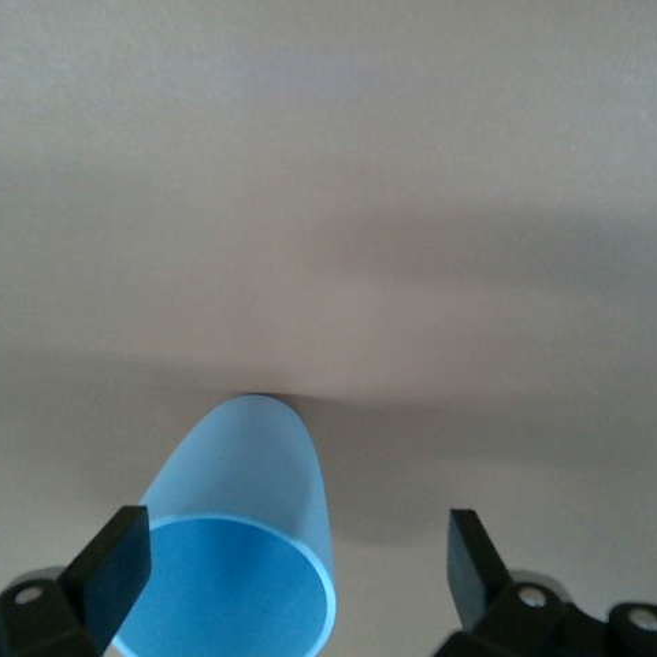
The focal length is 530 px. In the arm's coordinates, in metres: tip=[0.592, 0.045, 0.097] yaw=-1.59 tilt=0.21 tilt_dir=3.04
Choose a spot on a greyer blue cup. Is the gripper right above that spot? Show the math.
Greyer blue cup: at (242, 585)
Going straight down, the gripper lands at: (303, 523)
Error right in the image ≈ -0.029 m
Error up in the image ≈ -0.061 m
Image right, in the arm's axes = (cos(yaw), sin(yaw)) = (cos(-1.59), sin(-1.59)) = (-0.019, -1.000)
Image up, in the arm's axes = (-sin(yaw), cos(yaw)) = (1.000, -0.019)
Move = error right * image right + error up * image up = -0.029 * (-0.019, -1.000) + (-0.061) * (1.000, -0.019) = (-0.060, 0.030) m
Goal = tip + move = (0.592, 0.045) + (-0.060, 0.030) = (0.532, 0.075) m
Distance to move = sqrt((-0.060)^2 + 0.030^2) = 0.067 m
Lined up (within 0.02 m)? 0.067 >= 0.02, so no
